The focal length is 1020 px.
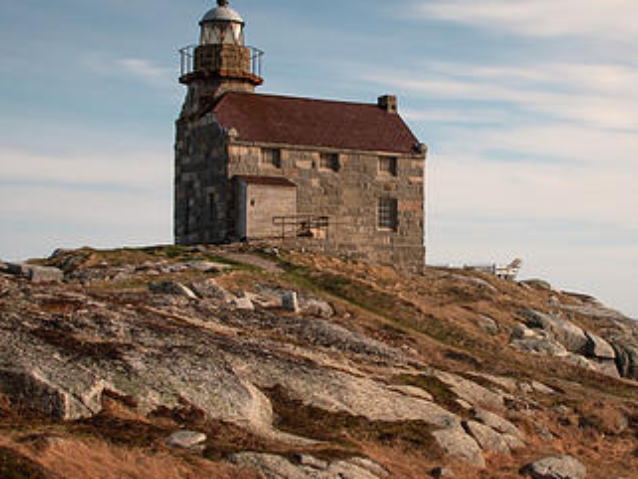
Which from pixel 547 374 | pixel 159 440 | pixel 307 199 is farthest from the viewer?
pixel 307 199

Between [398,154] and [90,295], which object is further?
[398,154]

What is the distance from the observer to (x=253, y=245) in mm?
45292

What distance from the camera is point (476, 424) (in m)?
22.4

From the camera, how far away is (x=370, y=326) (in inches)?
1312

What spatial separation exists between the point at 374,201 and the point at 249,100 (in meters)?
7.65

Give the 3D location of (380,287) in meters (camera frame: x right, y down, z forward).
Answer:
(2.65, 2.02, 42.76)

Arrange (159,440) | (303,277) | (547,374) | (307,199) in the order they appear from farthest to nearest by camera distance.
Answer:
(307,199)
(303,277)
(547,374)
(159,440)

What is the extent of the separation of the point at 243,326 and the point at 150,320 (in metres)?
4.04

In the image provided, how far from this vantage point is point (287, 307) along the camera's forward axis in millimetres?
32894

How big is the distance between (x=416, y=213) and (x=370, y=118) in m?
5.65

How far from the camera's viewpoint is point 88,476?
45.1 feet

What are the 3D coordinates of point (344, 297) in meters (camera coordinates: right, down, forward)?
(1.07, 2.21, 39.09)

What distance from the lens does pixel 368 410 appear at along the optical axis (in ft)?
70.8

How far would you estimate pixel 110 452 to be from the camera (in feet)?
48.6

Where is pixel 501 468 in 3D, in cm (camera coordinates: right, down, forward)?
(376, 471, 2053)

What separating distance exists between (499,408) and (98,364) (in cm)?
1103

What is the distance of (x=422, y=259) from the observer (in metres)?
50.8

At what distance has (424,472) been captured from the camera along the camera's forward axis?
18.4 m

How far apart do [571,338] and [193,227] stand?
1899 cm

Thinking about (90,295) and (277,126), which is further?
(277,126)

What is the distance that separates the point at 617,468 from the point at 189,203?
32.7m
